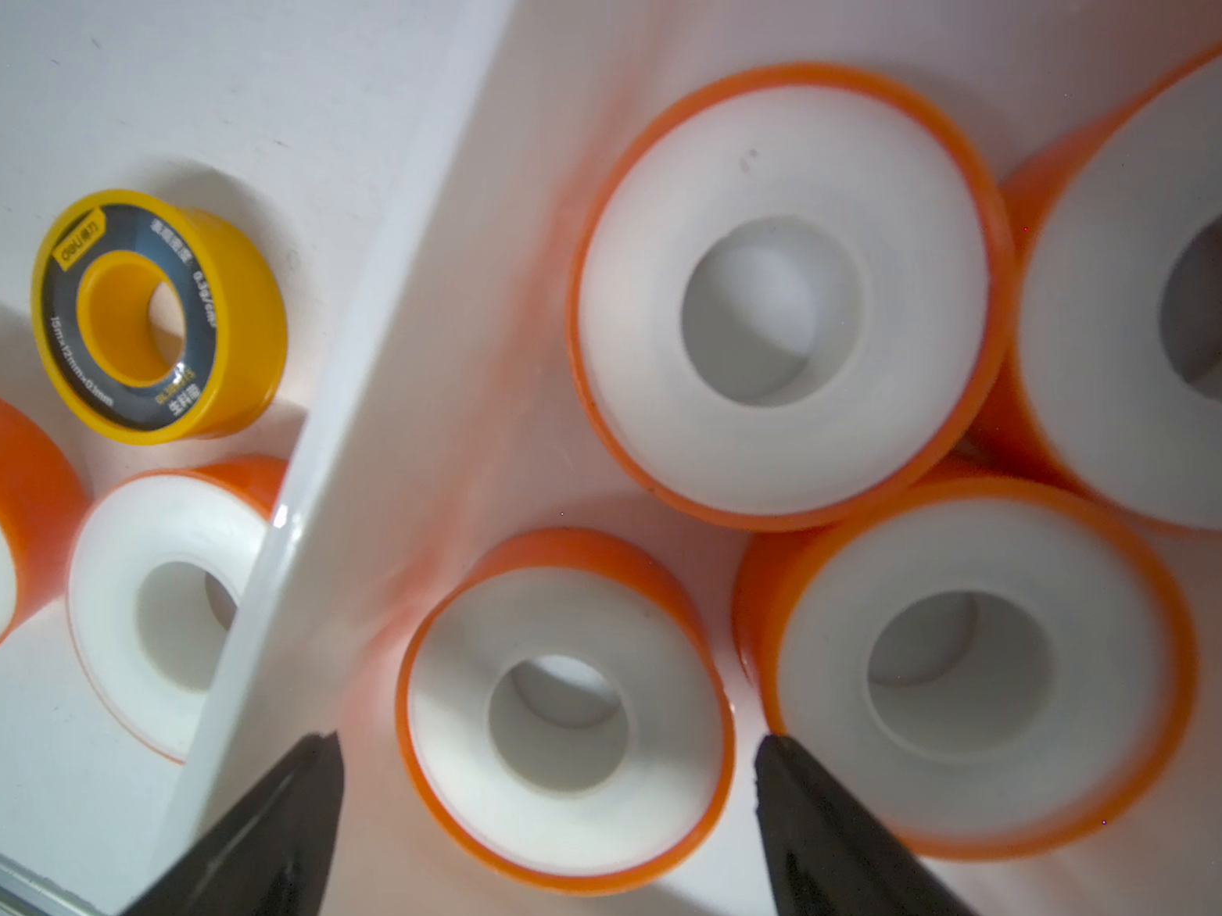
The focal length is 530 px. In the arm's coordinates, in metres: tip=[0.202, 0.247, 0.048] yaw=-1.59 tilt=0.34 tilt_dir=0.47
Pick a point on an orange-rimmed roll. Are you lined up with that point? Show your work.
Orange-rimmed roll: pixel (565, 731)
Spot straight below the gripper: (565, 652)
Gap right in the picture ≈ 0.001 m
Gap up in the picture ≈ -0.017 m
Picture right, in the arm's axes = (cos(yaw), sin(yaw)) = (cos(-1.59), sin(-1.59)) = (-0.019, -1.000)
Picture up, in the arm's axes = (-sin(yaw), cos(yaw)) = (1.000, -0.019)
Move = gap right × picture right + gap up × picture up = 0.001 × (-0.019, -1.000) + (-0.017) × (1.000, -0.019) = (-0.017, -0.001) m
New position = tip + move = (0.202, 0.247) + (-0.017, -0.001) = (0.185, 0.246) m
Distance to move = √((-0.017)² + (-0.001)²) = 0.017 m
Lined up (within 0.02 m)? 0.017 < 0.02, so yes
